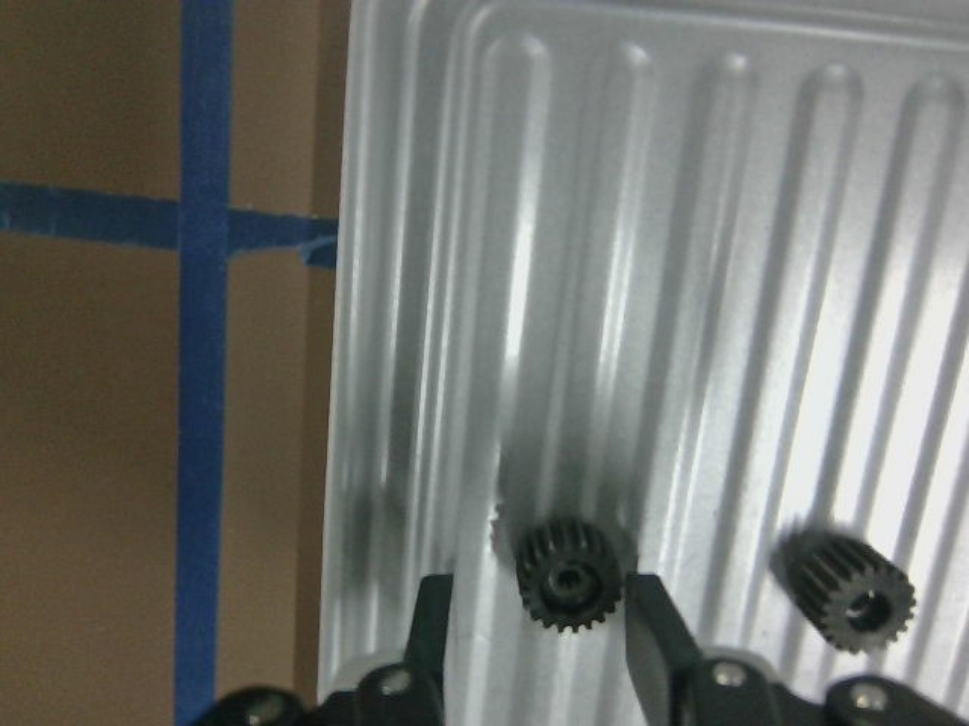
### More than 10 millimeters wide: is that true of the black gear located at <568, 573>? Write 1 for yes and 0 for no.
1

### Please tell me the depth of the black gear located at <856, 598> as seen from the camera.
Approx. 148 millimeters.

